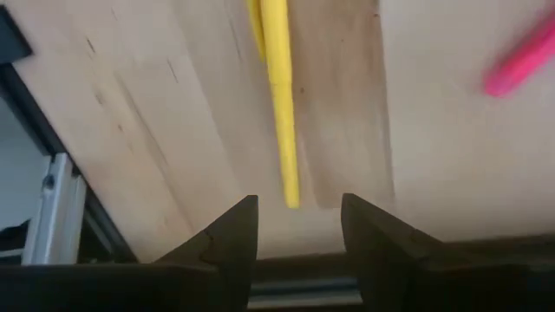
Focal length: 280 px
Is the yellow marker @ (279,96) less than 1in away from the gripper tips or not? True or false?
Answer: False.
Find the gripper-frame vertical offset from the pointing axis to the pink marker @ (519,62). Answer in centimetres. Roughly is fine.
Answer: 5cm up.
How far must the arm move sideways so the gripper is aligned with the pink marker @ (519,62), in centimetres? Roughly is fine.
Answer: 10cm to the right.
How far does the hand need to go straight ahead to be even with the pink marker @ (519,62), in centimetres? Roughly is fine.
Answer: 3cm.
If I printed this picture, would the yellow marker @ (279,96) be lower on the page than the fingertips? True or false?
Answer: False.
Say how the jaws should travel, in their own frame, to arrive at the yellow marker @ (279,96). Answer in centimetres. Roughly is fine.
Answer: 1cm to the left; 4cm up; 4cm forward.
